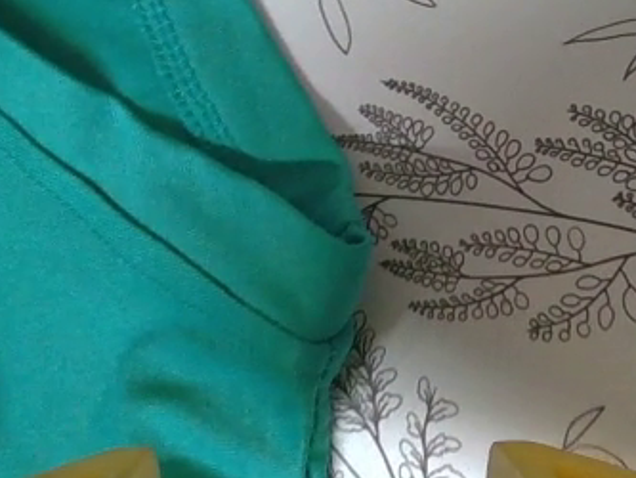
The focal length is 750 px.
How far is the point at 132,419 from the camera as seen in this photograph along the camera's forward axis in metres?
0.135

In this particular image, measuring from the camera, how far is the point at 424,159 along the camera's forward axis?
11.5 cm

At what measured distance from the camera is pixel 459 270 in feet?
0.375

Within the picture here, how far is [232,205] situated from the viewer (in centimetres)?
12.5

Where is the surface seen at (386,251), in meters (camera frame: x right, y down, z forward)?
(0.011, 0.002, 0.119)

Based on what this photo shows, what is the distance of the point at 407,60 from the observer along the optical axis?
115 millimetres

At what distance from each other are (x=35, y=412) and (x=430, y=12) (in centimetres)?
10.7

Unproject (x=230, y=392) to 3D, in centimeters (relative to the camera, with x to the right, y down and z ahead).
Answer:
(-1.5, 2.6, 12.7)

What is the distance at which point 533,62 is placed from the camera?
107 mm

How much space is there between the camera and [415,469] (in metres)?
0.119

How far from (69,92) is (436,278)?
0.244 feet

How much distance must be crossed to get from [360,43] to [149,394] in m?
0.071

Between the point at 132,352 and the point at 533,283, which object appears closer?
the point at 533,283

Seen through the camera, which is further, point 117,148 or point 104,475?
point 117,148

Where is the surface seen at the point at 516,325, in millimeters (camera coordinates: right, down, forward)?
(29, 13, 111)

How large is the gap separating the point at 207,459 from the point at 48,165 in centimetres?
6.1

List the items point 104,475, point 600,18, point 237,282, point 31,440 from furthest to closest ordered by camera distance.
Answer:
point 31,440
point 237,282
point 600,18
point 104,475

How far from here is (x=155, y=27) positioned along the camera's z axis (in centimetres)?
13.0

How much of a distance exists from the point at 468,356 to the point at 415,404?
12mm

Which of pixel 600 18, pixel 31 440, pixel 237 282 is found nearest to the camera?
pixel 600 18

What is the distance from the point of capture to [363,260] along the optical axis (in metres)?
0.119

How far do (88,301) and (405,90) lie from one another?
71 mm

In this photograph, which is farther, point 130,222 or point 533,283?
point 130,222
